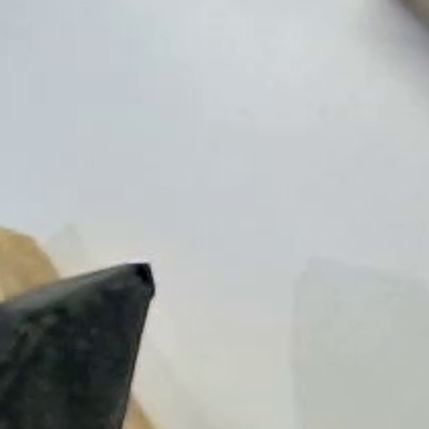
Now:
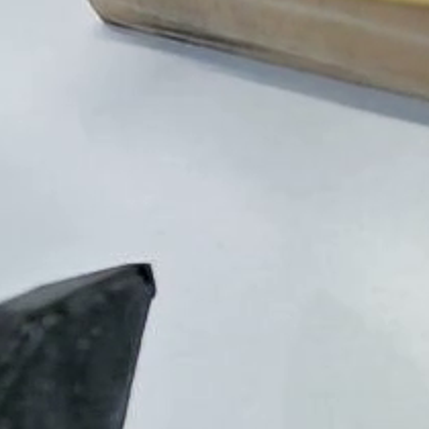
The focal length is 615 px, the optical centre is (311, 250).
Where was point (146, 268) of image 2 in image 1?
on the gripper
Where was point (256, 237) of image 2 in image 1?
out of view
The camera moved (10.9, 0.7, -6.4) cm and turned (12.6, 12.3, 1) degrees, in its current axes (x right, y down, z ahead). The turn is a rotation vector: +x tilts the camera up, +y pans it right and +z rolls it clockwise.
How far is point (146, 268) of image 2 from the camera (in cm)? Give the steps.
Match in image 1: it moves with the camera, so can't triangulate
Depth by eye ≈ 9.4 cm
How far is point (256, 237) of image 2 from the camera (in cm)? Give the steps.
Match in image 1: out of view, so can't triangulate
Depth by eye ≈ 14.1 cm
